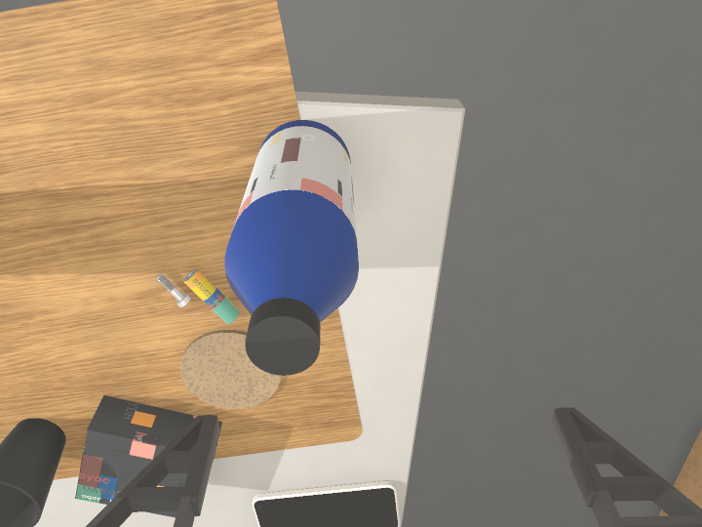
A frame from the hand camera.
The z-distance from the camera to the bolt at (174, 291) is 44.9 centimeters.
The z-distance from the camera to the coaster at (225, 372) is 49.6 centimeters.
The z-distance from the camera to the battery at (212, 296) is 44.6 centimeters.
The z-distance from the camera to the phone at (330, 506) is 58.3 centimeters.
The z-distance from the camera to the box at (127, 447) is 48.5 centimeters.
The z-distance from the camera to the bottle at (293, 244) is 25.7 centimeters.
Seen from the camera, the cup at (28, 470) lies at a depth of 47.2 centimeters.
